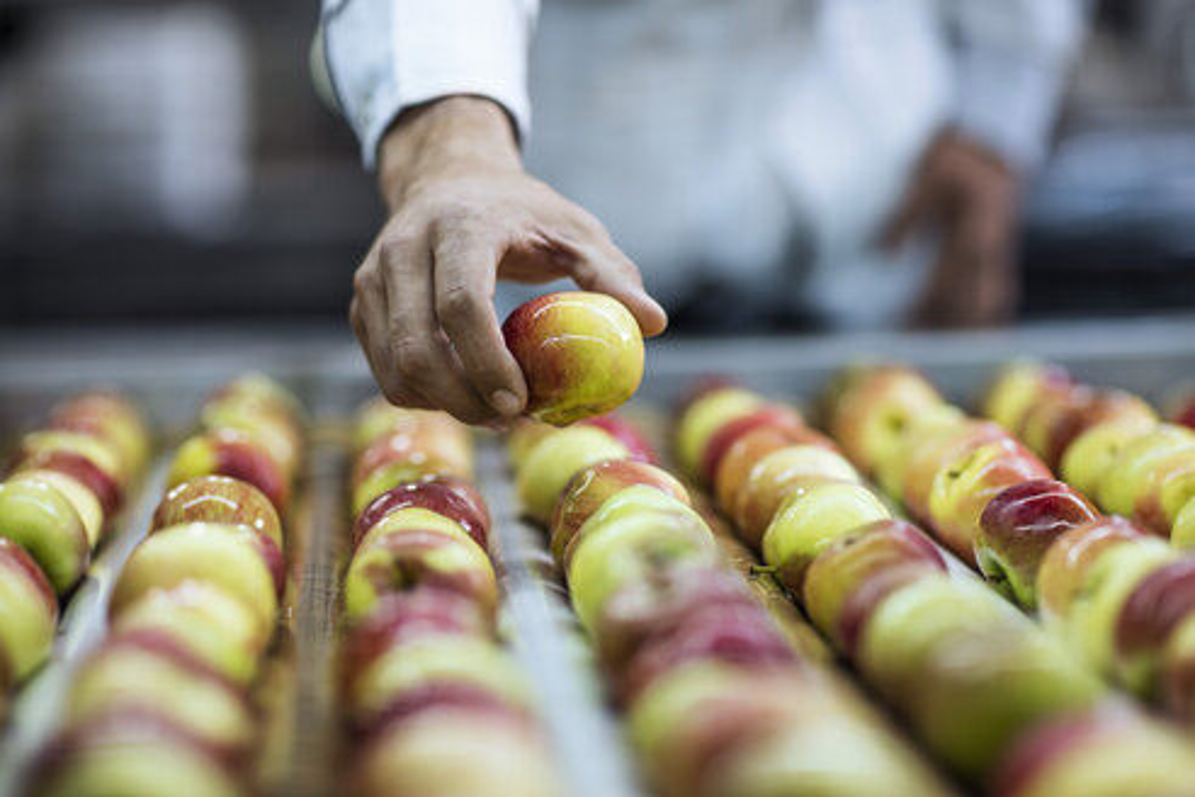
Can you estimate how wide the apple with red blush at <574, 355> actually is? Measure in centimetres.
Roughly 7.4cm.
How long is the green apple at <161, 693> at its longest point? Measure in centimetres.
7.3cm end to end.
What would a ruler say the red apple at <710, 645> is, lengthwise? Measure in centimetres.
I make the red apple at <710, 645> about 6.7cm.
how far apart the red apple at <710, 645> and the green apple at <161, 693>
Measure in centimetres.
About 22.2cm apart.
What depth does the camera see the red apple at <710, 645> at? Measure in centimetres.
77.8cm, roughly.
